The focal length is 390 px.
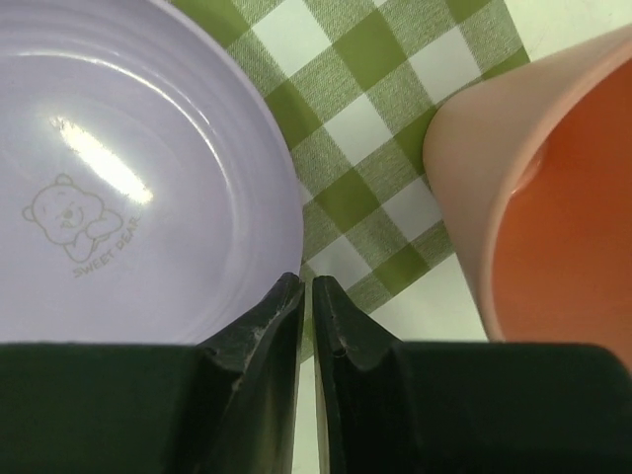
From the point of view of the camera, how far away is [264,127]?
16.5cm

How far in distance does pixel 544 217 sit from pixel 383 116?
8.3 centimetres

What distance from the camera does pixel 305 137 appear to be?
7.01 inches

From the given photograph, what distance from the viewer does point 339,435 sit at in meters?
0.06

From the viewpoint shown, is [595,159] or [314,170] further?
[314,170]

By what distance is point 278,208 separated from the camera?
178 millimetres

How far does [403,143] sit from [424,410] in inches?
6.69

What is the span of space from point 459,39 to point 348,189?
0.268ft

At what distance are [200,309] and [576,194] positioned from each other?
17.4 centimetres

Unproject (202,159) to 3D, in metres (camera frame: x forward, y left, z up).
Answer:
(0.170, 0.049, 0.033)

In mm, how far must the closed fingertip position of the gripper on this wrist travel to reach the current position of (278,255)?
38

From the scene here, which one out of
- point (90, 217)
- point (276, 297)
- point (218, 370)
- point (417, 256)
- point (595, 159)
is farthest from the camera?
point (417, 256)

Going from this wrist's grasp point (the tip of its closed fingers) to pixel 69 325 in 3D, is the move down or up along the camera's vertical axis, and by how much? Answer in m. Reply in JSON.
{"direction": "down", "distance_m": 0.025}

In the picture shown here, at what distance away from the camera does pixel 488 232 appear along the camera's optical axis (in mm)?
72

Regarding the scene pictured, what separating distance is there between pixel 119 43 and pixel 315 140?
87mm

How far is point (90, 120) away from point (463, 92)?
0.16 m

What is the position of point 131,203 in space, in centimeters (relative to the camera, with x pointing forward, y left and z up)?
(17.2, 8.1, 1.3)

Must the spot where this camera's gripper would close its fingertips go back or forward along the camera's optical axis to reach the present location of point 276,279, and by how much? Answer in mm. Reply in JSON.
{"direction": "forward", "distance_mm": 36}

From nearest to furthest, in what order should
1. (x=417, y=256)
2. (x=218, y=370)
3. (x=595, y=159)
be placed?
(x=218, y=370) → (x=595, y=159) → (x=417, y=256)

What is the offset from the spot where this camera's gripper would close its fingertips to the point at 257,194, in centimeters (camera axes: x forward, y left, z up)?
(2.7, 2.3, 3.7)

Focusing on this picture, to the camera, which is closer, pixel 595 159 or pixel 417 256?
pixel 595 159

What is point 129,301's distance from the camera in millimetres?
186

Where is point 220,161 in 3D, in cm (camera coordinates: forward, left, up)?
(17.1, 4.1, 3.2)

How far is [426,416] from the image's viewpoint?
0.03 meters

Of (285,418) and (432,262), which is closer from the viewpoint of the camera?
(285,418)

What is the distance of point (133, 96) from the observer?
158 mm

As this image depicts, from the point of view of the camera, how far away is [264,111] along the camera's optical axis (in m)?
0.16
